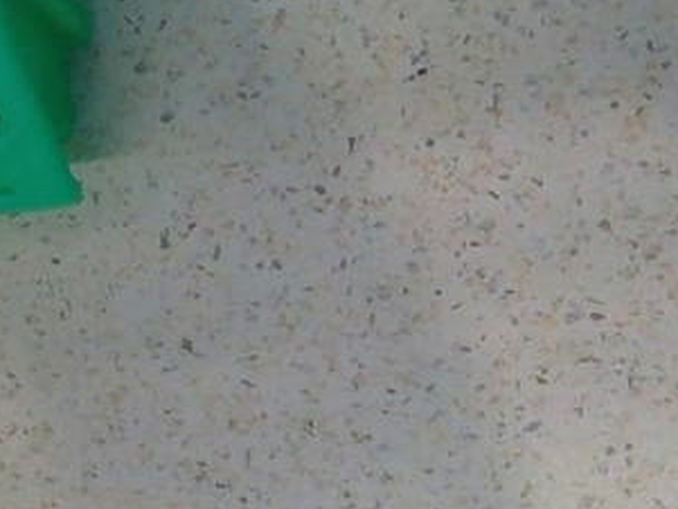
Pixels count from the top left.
How far away does the surface at (x=649, y=248) sit from the point where this was shot in cm?
24.6 cm

please estimate depth for the surface at (x=397, y=507)
Give it in cm.
24.6 cm

What distance is the surface at (x=233, y=170) from the camera at in cm?
25.8 cm

What's the range from the camera to the surface at (x=438, y=154) in cm?
25.3 cm

How far is the surface at (x=3, y=411) from where the picture was taken in cm?
25.8 cm

